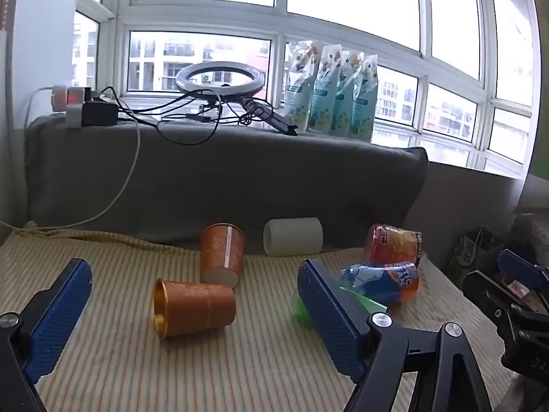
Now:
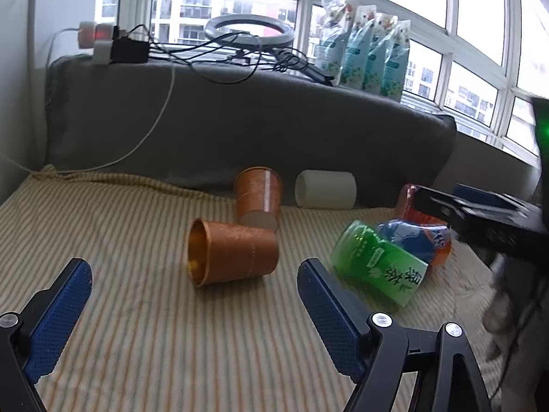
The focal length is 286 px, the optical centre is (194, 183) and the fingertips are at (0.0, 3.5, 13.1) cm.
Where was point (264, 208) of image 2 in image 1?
[224, 264]
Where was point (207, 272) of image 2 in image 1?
[166, 327]
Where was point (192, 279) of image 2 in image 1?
[158, 331]
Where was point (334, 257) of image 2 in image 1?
[295, 305]
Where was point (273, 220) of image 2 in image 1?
[233, 275]
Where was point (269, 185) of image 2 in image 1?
[230, 241]
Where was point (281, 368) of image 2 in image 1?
[236, 410]
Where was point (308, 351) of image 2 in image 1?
[263, 394]
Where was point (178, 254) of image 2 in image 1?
[146, 308]
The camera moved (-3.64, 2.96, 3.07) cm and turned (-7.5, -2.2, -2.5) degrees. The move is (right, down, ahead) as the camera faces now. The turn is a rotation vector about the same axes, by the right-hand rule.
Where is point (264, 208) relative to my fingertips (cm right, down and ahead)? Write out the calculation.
Same point in image 1: (224, 264)
Lens distortion: small
Corrected for the turn = (224, 264) rotated by (7.5, 2.2, 2.5) degrees = (231, 226)
Shift in x = 231 - 264 = -33 px
Pixels from centre = 231 - 194 = 37 px
Depth = (focal length * move right - pixels from centre * move ahead) / shift = (286 * (-3.64) - 37 * 3.07) / (-33) = (-1041.04 - 113.59) / (-33) = -1154.63 / (-33) = 35.0 cm
Right of the camera: about 8.8 cm
Down from the camera: about 3.1 cm
From the fingertips = (right, down, depth) - fingertips = (8.8, 3.1, 35.0) - (0.0, 3.5, 13.1) = (8.8, -0.4, 21.9) cm
Between the fingers? no
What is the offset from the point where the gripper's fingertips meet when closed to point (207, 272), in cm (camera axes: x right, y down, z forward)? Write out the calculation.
Same point in image 1: (166, 327)
Lens distortion: too large to triangulate
Estimated depth: about 26.0 cm
Right of the camera: about 1.2 cm
Down from the camera: about 8.4 cm
From the fingertips = (right, down, depth) - fingertips = (1.2, 8.4, 26.0) - (0.0, 3.5, 13.1) = (1.2, 4.9, 12.9) cm
Between the fingers? no
